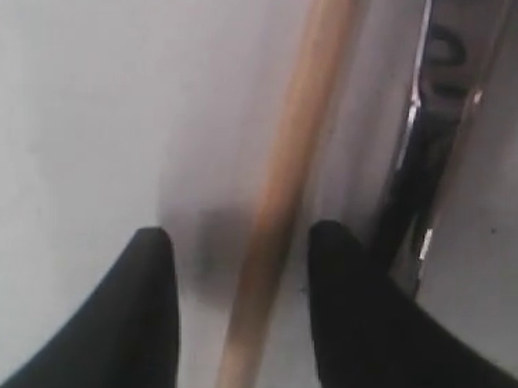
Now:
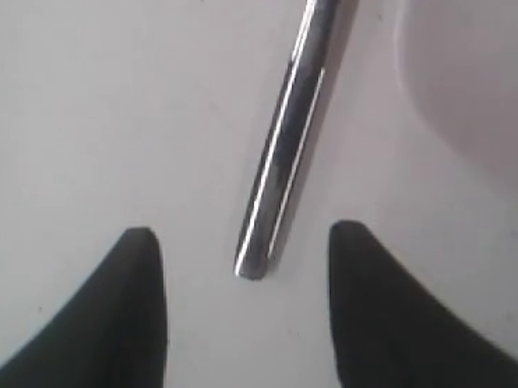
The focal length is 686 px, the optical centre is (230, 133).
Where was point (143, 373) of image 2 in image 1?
on the gripper
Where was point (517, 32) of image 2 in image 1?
out of view
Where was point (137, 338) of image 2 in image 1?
on the gripper
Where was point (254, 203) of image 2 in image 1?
out of view
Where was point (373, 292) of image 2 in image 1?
on the gripper
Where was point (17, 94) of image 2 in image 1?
out of view
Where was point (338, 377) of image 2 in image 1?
on the gripper
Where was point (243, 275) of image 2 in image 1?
out of view
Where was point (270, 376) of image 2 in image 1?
out of view
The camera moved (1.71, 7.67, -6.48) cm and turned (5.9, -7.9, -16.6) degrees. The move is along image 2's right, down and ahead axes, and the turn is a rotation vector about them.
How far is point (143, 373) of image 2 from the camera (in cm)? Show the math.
Match in image 1: it moves with the camera, so can't triangulate
Depth by eye ≈ 9.9 cm
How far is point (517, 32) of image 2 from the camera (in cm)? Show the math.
Match in image 1: out of view, so can't triangulate
Depth by eye ≈ 16.9 cm
